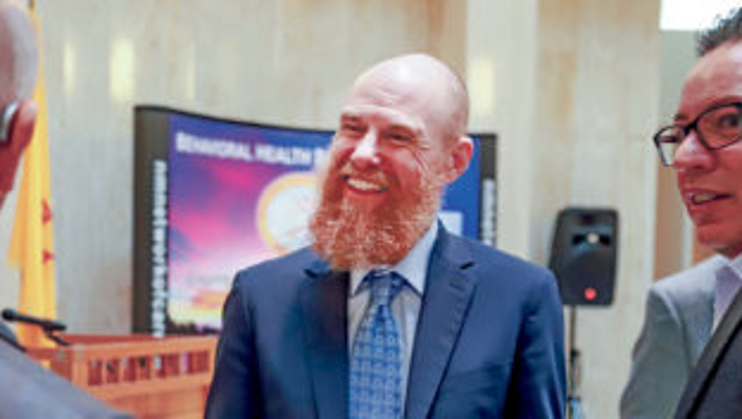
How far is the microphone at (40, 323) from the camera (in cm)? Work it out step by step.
Opposite edges: (0, 312), (69, 343)
True span parallel to the image plane ≈ 19.4 cm
Span in pixels = √((69 - 0)² + (343 - 312)²) = 76 px
Focal length ≈ 1100 px
Depth = focal length × true span / span in pixels = 1100 × 19.4 / 76 = 280.8 cm
